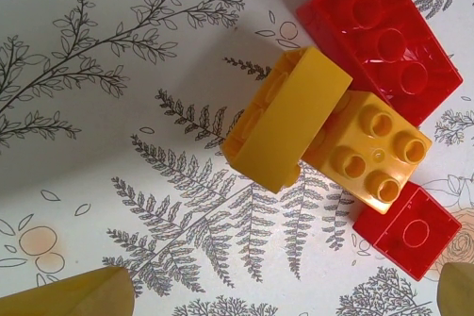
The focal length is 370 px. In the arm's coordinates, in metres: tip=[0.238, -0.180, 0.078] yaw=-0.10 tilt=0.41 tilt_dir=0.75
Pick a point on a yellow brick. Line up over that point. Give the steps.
Yellow brick: pixel (305, 85)
Where the gripper would land: (241, 206)
Gap right in the picture ≈ 0.017 m
Gap up in the picture ≈ 0.050 m
Picture right, in the arm's axes = (cos(yaw), sin(yaw)) = (cos(-0.10), sin(-0.10)) = (0.995, -0.100)
Picture up, in the arm's axes = (-sin(yaw), cos(yaw)) = (0.100, 0.995)
Move = gap right × picture right + gap up × picture up = 0.017 × (0.995, -0.100) + 0.050 × (0.100, 0.995) = (0.022, 0.048) m
Target = tip + move = (0.238, -0.180) + (0.022, 0.048) = (0.260, -0.132) m
Length of the move = √(0.022² + 0.048²) = 0.053 m
Lined up before moving (within 0.02 m)? 0.053 ≥ 0.02, so no
